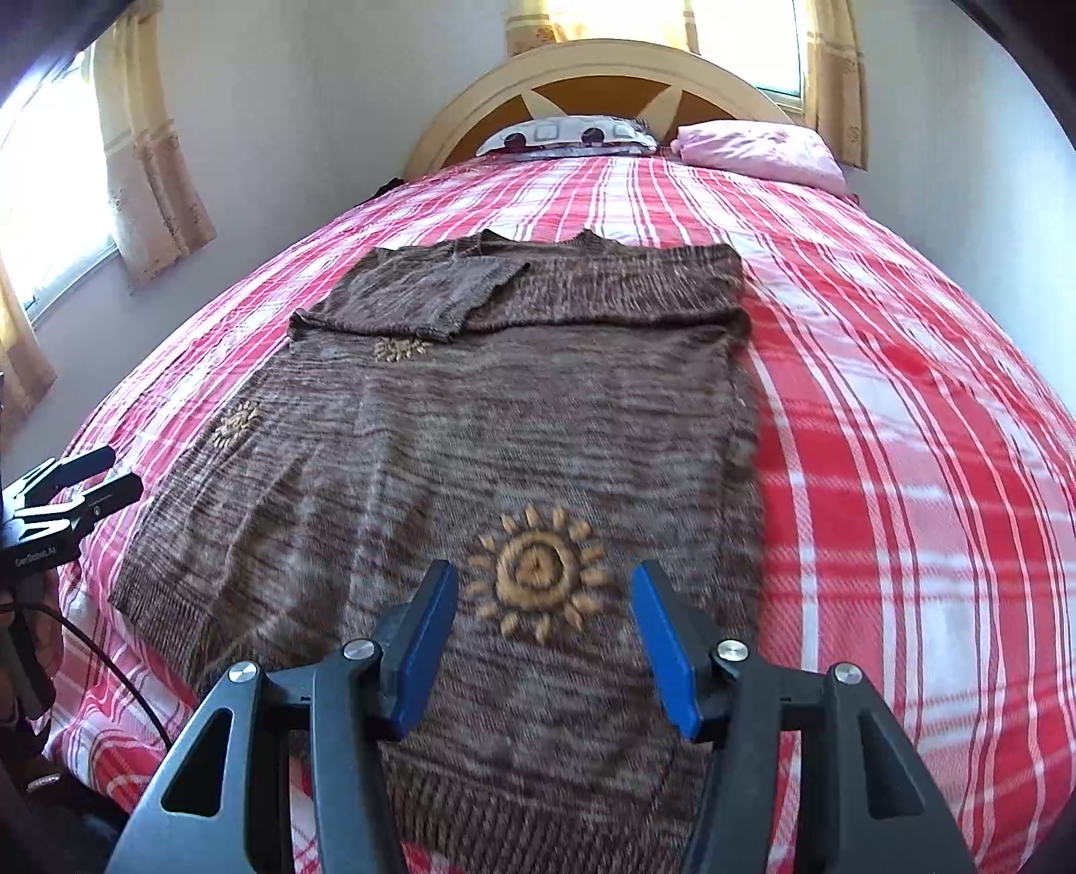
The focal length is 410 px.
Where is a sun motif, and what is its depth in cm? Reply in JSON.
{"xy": [547, 571], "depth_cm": 15.4}
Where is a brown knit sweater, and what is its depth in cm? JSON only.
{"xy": [577, 432], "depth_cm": 19.7}
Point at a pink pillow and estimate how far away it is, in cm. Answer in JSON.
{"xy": [782, 152], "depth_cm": 84.7}
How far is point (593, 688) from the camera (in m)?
0.124
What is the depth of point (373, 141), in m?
1.470
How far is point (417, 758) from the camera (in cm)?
11.4
